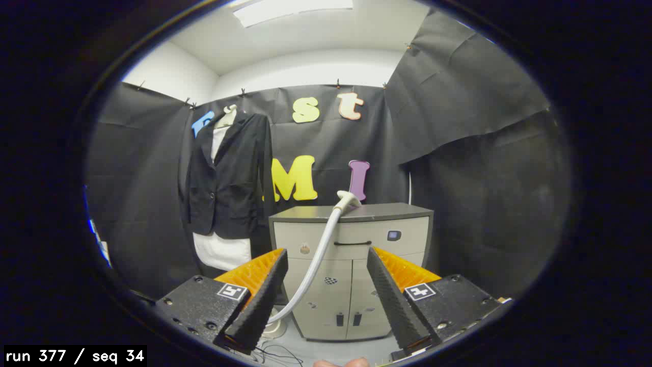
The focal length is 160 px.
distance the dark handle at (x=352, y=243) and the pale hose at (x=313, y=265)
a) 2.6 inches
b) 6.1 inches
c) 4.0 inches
b

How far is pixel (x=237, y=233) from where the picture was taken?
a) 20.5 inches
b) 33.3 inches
a

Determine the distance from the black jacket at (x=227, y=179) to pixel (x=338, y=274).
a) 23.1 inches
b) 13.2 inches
a

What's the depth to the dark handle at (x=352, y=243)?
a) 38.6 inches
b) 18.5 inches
b

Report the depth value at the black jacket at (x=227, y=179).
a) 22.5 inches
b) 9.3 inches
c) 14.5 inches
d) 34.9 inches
a

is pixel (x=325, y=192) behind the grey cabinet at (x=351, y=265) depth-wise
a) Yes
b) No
a

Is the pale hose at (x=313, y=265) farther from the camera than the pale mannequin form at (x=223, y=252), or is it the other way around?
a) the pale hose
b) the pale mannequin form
b

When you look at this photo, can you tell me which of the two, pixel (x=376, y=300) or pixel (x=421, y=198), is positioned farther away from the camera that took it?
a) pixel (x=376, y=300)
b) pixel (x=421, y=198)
b

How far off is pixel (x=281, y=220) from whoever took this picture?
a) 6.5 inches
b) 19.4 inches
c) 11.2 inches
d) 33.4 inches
b

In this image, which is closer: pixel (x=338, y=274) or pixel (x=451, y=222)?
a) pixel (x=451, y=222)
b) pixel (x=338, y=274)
b

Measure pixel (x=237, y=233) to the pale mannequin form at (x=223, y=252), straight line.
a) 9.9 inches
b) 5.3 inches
b

